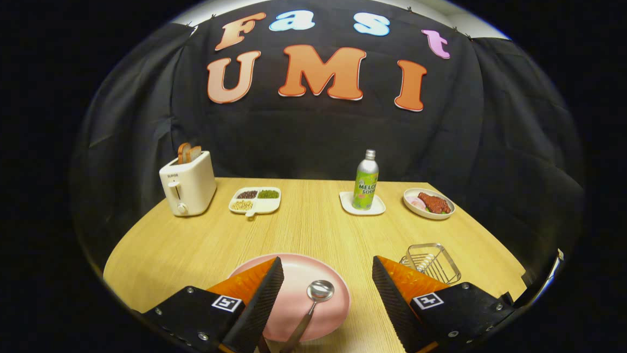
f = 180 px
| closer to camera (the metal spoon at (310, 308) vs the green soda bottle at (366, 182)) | the metal spoon |
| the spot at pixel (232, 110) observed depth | 71 centimetres |
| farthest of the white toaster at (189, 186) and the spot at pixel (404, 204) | the spot at pixel (404, 204) |
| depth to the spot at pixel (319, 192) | 62 centimetres |
